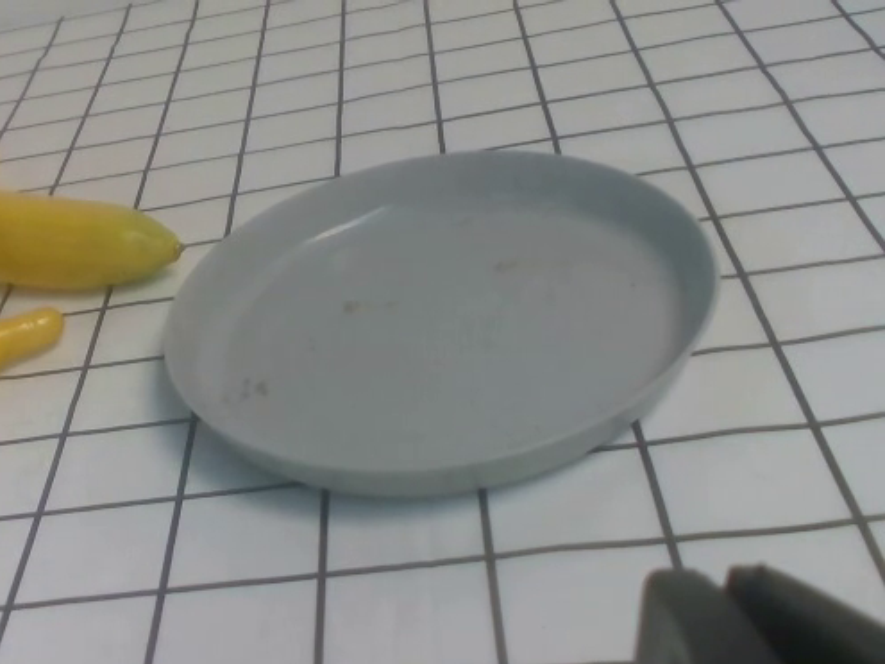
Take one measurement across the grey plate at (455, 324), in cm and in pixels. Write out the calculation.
Physical span ≈ 18.4 cm
Edges: (164, 362), (715, 288)
Span in pixels = √((715 − 164)² + (362 − 288)²) = 556 px
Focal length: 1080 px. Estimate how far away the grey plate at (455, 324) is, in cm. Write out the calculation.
Distance from the camera = focal length × physical span / span in pixels = 1080 × 18.4 / 556 = 35.7 cm
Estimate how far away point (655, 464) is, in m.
0.32
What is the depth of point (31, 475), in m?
0.38
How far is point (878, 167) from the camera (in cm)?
41.3
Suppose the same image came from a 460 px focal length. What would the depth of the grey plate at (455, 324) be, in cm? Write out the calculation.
Distance from the camera = focal length × physical span / span in pixels = 460 × 18.4 / 556 = 15.2 cm
